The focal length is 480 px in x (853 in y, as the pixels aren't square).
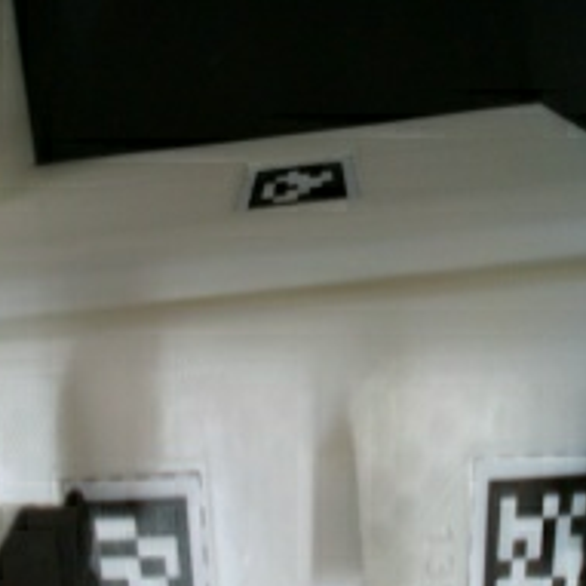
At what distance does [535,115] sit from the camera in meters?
0.12

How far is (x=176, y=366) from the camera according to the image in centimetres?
8.5

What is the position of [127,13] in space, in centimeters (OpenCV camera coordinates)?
(-4.3, -4.1, 12.7)

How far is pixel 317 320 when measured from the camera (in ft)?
0.27

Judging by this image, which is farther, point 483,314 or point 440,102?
point 440,102

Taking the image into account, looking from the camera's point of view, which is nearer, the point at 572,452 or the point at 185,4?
the point at 572,452

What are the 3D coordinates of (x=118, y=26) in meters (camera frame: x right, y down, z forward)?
(-0.046, -0.039, 0.128)

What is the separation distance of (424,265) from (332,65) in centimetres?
6.0

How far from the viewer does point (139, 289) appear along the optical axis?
0.266 ft

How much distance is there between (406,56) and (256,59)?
0.04 meters

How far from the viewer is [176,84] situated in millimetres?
130

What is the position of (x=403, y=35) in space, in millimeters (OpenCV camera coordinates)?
(29, -38, 126)

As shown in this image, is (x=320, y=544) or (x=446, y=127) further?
(x=446, y=127)

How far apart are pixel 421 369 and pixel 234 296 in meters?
0.03

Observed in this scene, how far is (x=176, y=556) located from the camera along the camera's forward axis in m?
0.09

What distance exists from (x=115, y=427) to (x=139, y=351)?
0.01m

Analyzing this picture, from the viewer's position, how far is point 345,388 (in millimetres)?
83

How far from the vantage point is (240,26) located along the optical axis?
126 mm

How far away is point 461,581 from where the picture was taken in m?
0.09

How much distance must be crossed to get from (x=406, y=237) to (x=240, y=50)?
0.07 meters

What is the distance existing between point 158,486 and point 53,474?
0.064ft
